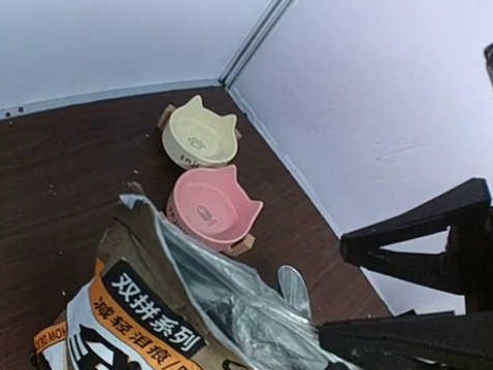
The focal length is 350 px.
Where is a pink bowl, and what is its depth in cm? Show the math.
Position in the image: (208, 205)
Edges: (178, 179), (252, 225)
Span in pixels = √((252 - 178)² + (225 - 179)²) = 87 px
True span ≈ 12.8 cm
Distance from the camera = focal length · true span / span in pixels = 350 · 12.8 / 87 = 51.5 cm
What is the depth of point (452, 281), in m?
0.15
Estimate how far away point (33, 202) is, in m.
0.41
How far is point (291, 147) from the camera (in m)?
0.79
